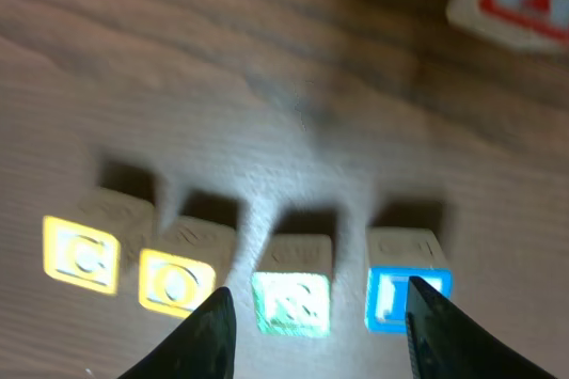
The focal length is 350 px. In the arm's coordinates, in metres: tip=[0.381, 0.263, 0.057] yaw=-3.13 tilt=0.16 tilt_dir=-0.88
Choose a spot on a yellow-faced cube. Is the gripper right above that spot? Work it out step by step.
Yellow-faced cube: pixel (177, 279)
Spot straight below the gripper: (325, 220)
Error right in the picture ~ -0.057 m
Error up in the picture ~ -0.016 m
Picture right, in the arm's axes = (cos(yaw), sin(yaw)) = (cos(-3.13), sin(-3.13)) = (-1.000, -0.012)
Picture up, in the arm's axes = (-sin(yaw), cos(yaw)) = (0.012, -1.000)
Move = error right * picture right + error up * picture up = -0.057 * (-1.000, -0.012) + (-0.016) * (0.012, -1.000) = (0.057, 0.017) m
New position = tip + move = (0.381, 0.263) + (0.057, 0.017) = (0.438, 0.280) m
Distance to move = sqrt(0.057**2 + 0.017**2) = 0.059 m
Lined up (within 0.02 m)? 0.059 >= 0.02, so no
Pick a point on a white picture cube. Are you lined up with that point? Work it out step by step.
White picture cube: pixel (405, 255)
Spot straight below the gripper: (325, 220)
Error right in the picture ~ 0.032 m
Error up in the picture ~ -0.004 m
Picture right, in the arm's axes = (cos(yaw), sin(yaw)) = (cos(-3.13), sin(-3.13)) = (-1.000, -0.012)
Picture up, in the arm's axes = (-sin(yaw), cos(yaw)) = (0.012, -1.000)
Move = error right * picture right + error up * picture up = 0.032 * (-1.000, -0.012) + (-0.004) * (0.012, -1.000) = (-0.032, 0.004) m
New position = tip + move = (0.381, 0.263) + (-0.032, 0.004) = (0.349, 0.267) m
Distance to move = sqrt((-0.032)**2 + 0.004**2) = 0.032 m
Lined up (within 0.02 m)? 0.032 >= 0.02, so no
